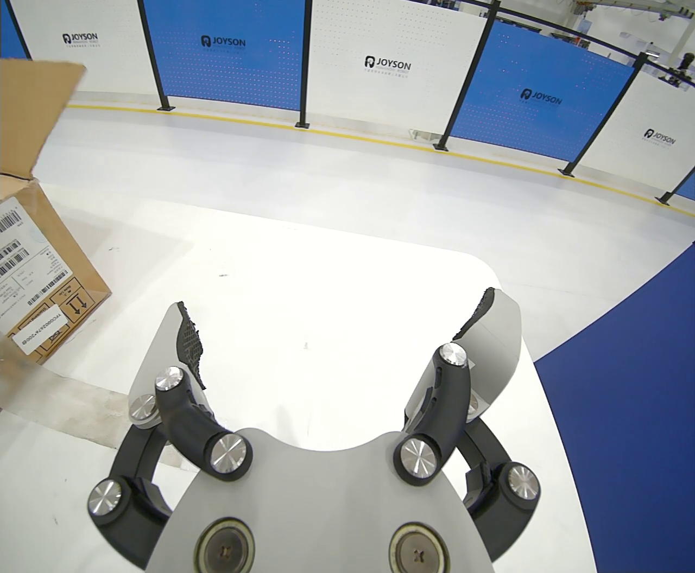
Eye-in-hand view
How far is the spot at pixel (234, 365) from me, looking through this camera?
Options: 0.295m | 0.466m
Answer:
0.295m
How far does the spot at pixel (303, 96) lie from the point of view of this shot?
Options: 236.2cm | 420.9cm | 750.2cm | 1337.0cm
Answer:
236.2cm
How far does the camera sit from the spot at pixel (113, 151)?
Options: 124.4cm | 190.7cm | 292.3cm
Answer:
190.7cm
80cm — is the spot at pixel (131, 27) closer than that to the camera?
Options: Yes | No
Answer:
No
